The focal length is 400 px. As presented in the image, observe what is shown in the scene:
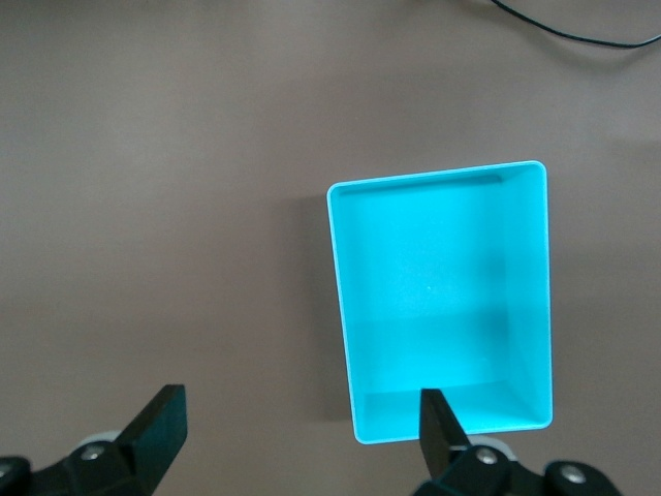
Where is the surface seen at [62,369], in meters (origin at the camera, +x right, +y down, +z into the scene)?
(-0.409, 0.181, 0.599)

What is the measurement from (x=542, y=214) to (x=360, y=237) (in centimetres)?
22.5

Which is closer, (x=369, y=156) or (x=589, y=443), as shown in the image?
(x=369, y=156)

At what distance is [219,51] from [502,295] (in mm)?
506

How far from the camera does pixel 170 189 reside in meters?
0.549

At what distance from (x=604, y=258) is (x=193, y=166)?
0.579 metres

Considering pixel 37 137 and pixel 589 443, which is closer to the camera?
pixel 37 137

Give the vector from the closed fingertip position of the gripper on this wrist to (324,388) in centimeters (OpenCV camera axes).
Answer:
(-0.1, 14.5, 42.8)

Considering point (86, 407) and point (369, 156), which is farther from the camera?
point (86, 407)

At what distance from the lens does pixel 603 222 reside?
539mm

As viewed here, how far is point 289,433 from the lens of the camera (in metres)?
0.605

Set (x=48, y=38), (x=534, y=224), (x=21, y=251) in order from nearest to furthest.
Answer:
(x=534, y=224) → (x=48, y=38) → (x=21, y=251)

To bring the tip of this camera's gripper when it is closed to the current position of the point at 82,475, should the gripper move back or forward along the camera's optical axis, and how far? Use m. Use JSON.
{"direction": "back", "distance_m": 0.067}

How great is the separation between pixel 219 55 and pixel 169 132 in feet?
0.398

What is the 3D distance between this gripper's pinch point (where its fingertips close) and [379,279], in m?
0.406

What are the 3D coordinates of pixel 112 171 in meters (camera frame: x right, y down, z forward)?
(-0.305, -0.108, 0.547)

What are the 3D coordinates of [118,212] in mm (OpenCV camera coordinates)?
(-301, -52, 556)

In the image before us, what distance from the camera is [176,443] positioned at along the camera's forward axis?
0.143 metres

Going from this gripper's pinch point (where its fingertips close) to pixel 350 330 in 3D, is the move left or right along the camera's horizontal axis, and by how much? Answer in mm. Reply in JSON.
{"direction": "right", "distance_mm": 34}

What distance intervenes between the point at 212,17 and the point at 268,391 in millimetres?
521

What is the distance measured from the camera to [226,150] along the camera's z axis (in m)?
0.538

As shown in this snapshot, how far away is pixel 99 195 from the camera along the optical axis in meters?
0.553

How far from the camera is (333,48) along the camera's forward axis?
513 mm

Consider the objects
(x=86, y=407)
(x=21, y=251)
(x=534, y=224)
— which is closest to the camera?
(x=534, y=224)

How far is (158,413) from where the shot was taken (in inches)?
4.99

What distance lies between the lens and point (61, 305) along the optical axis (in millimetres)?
582

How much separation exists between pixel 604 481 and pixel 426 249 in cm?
46.6
